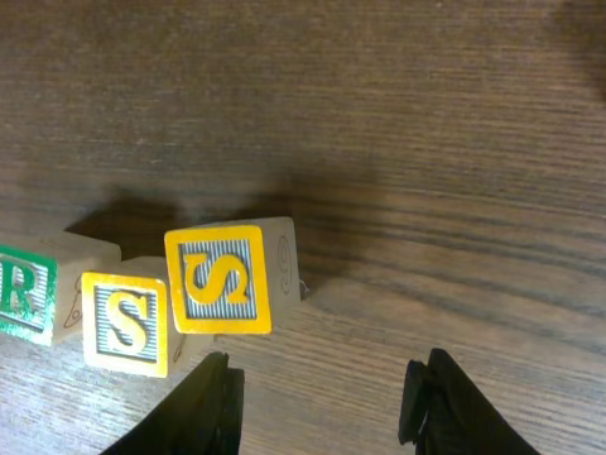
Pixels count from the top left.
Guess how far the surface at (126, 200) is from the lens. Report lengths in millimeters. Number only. 155
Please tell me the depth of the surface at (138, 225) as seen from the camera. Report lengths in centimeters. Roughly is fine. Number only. 15
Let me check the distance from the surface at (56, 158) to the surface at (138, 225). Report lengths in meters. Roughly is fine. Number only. 0.05
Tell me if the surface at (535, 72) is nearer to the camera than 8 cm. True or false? False
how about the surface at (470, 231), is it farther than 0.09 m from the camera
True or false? True
